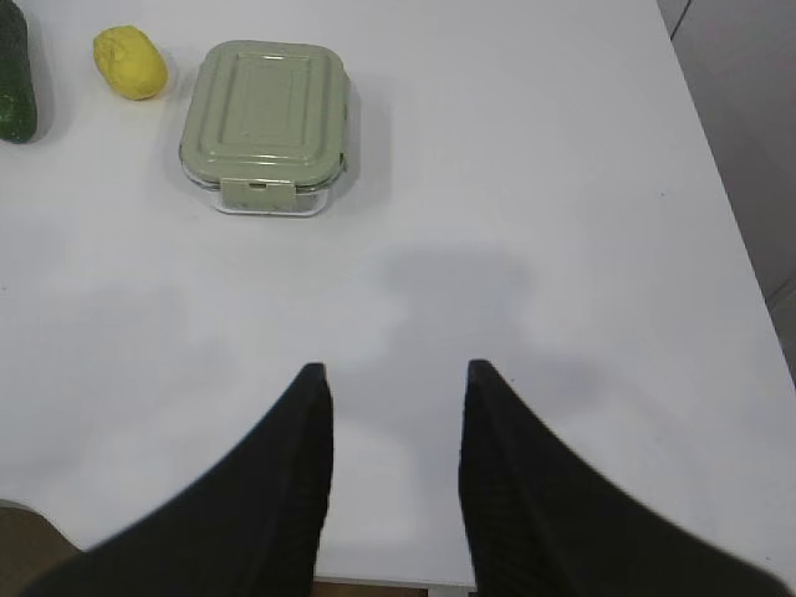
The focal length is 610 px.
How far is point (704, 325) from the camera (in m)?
0.42
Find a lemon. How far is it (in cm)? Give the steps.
Pixel: (131, 64)
Edges: (106, 82), (155, 46)
Span in the image = sqrt((155 - 106)**2 + (82 - 46)**2) = 61 px
Physical span ~ 4.6 cm
Distance from the camera = focal length * physical span / span in the image = 610 * 4.6 / 61 = 46.0 cm
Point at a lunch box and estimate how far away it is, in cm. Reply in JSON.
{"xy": [264, 122], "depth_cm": 40.4}
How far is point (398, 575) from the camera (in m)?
0.31
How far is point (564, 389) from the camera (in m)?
0.38
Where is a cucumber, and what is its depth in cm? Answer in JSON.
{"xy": [15, 77], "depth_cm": 44.3}
